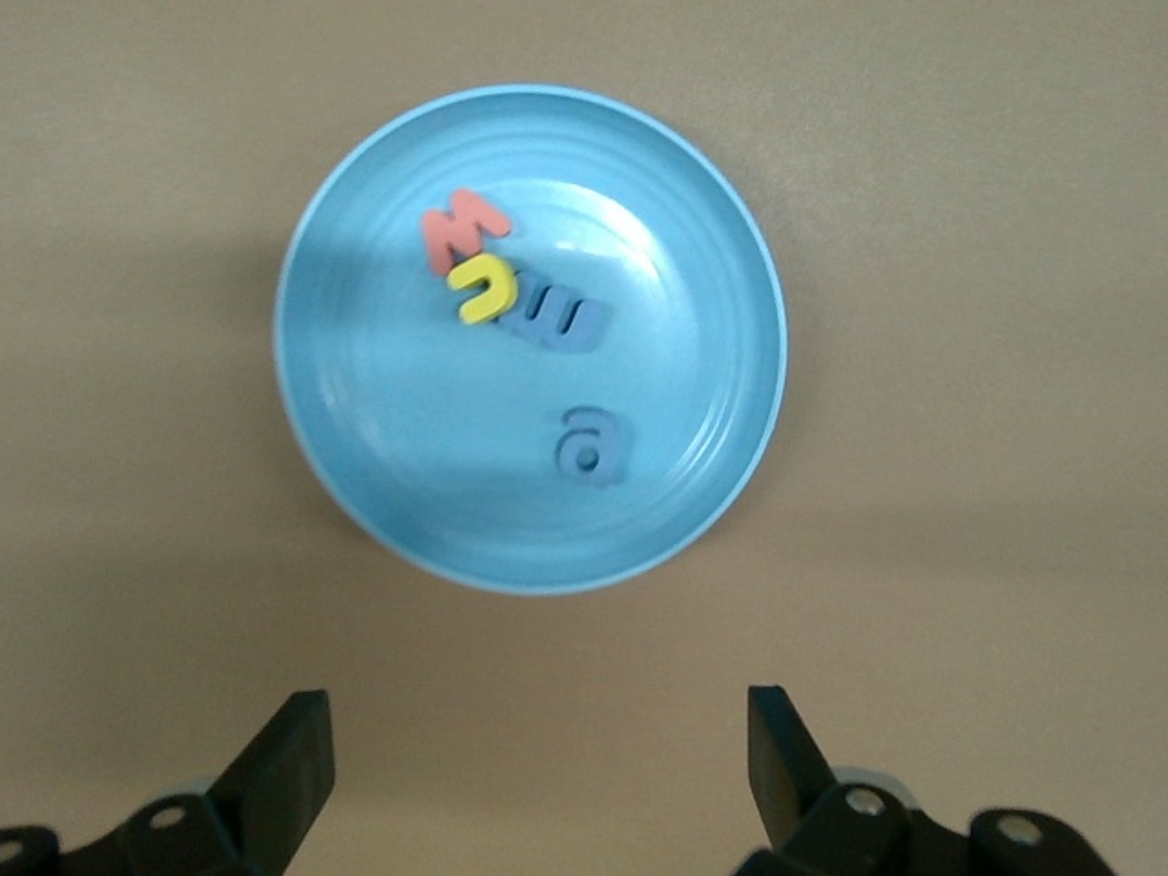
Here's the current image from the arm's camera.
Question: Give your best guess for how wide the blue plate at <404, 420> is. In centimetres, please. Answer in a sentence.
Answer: In reality, the blue plate at <404, 420> is 19.9 centimetres wide.

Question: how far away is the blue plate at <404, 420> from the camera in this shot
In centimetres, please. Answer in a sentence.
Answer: From where the picture was taken, the blue plate at <404, 420> is about 30.4 centimetres away.

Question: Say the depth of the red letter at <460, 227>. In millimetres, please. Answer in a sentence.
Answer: Relative to the camera, the red letter at <460, 227> sits at a depth of 278 millimetres.

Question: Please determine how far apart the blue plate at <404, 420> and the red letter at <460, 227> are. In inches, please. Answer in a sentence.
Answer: The distance separating the blue plate at <404, 420> and the red letter at <460, 227> is roughly 3.3 inches.

